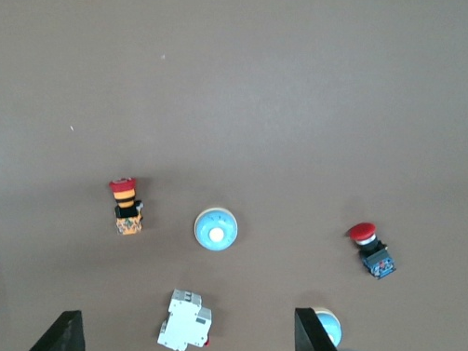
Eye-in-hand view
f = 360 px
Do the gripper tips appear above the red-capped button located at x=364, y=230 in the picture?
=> no
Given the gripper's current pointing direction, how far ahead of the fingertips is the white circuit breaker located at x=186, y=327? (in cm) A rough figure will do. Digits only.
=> 34
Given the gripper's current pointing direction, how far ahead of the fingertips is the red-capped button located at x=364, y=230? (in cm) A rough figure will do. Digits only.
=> 35
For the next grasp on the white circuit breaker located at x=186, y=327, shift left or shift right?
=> left
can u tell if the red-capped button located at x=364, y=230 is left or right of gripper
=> right
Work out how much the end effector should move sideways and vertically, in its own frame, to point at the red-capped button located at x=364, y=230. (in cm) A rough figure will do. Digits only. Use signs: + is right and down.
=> [24, 5]
